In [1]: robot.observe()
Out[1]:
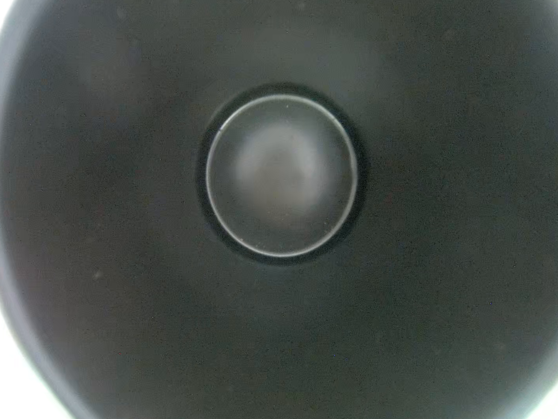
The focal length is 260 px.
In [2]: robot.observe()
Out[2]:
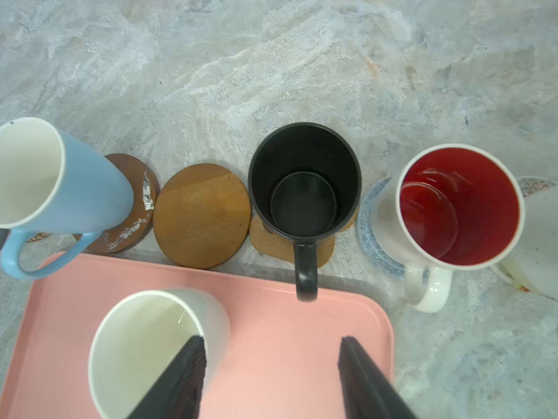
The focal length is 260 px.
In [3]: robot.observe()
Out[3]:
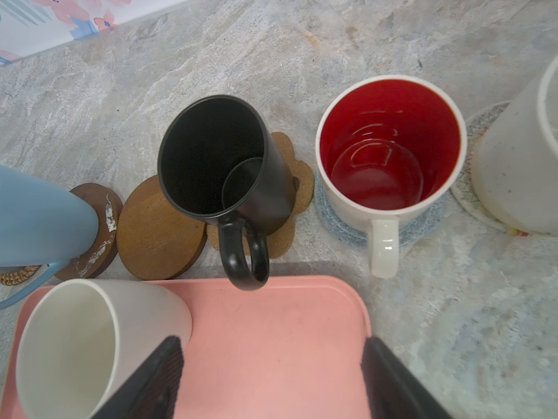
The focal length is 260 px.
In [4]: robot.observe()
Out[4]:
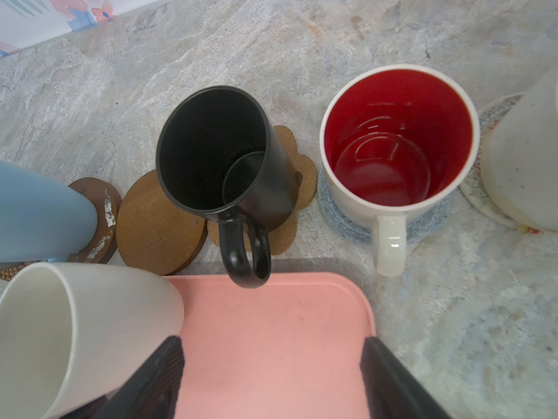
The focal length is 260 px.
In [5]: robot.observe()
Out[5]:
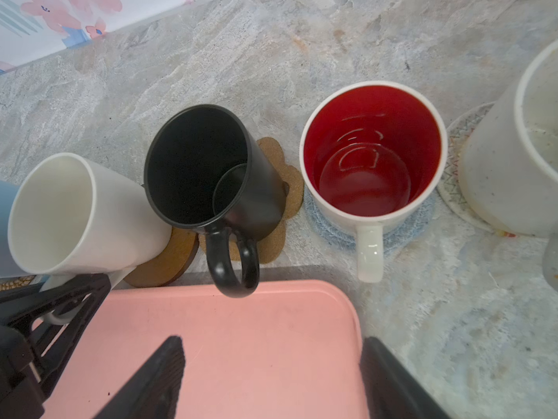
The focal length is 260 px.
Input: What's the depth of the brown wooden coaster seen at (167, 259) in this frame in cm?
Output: 26.7 centimeters.
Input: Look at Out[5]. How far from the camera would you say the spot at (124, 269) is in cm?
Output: 23.5 centimeters.
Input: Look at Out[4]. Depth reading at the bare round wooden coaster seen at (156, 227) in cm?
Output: 27.2 centimeters.
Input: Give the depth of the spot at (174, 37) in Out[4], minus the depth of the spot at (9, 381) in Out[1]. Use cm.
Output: 17.2 centimeters.
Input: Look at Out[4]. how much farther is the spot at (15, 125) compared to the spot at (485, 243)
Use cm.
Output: 18.1 centimeters.
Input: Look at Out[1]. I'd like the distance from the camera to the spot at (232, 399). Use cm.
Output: 6.7 centimeters.
